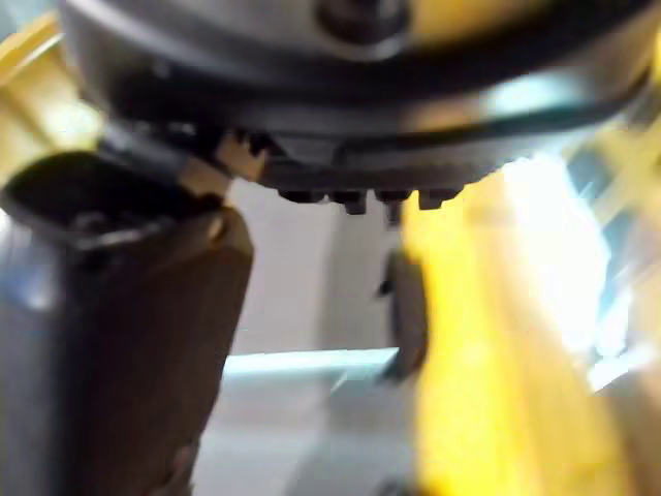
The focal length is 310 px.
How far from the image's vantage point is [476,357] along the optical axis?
17.5 centimetres

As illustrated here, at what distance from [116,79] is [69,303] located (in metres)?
0.033

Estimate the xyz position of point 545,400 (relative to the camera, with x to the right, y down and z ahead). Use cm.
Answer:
(9.0, 6.3, 13.7)

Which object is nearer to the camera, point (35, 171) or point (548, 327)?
point (35, 171)

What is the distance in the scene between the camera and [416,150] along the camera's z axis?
55 millimetres

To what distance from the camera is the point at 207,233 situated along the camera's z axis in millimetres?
54

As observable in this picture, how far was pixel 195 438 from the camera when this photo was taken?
0.072 metres

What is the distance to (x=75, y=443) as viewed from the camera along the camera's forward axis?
1.92 inches

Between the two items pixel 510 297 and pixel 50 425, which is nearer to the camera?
pixel 50 425

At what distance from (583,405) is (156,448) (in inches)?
6.68

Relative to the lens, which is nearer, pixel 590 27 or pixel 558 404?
pixel 590 27

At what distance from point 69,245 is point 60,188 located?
1.2 centimetres

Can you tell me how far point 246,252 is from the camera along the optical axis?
2.55 inches

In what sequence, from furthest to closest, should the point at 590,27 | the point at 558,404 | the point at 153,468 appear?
the point at 558,404 → the point at 153,468 → the point at 590,27

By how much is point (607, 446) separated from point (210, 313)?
0.587ft

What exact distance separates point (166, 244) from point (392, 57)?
0.043 m

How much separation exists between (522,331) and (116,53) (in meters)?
0.176

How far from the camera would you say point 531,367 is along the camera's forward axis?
0.145 metres

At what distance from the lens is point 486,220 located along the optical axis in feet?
0.609

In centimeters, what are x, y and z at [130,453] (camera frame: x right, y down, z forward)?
(-3.8, 3.6, 5.7)

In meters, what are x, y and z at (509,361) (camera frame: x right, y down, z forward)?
(0.081, 0.050, 0.149)

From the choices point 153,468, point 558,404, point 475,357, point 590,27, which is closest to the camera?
point 590,27

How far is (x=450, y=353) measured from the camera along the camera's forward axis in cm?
22.5
